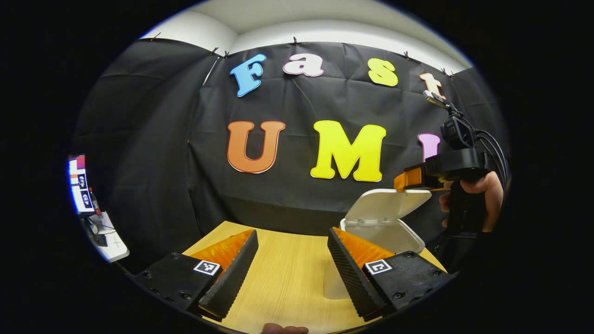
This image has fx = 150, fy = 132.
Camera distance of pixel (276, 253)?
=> 50 cm
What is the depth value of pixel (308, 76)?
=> 63 cm
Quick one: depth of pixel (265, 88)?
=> 65 cm
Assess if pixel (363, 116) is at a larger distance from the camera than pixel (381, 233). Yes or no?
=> yes
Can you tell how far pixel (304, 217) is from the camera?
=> 64 cm
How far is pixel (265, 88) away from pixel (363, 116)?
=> 51 cm
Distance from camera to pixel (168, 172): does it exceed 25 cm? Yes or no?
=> yes
